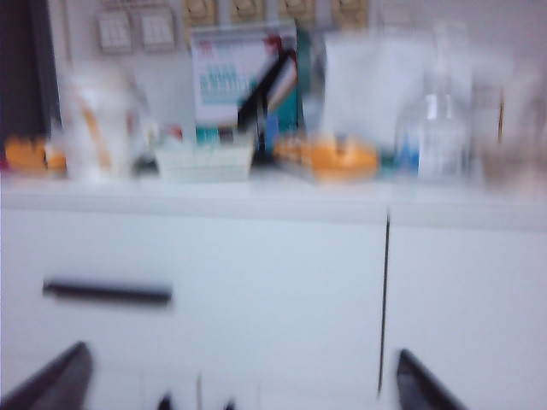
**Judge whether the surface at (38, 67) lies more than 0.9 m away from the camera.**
yes

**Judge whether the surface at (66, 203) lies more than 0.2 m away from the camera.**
yes

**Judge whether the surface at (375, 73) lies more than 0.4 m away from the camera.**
yes

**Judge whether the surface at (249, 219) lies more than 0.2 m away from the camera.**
yes

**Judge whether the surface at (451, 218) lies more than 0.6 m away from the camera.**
no

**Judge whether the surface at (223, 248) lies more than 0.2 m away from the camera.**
yes

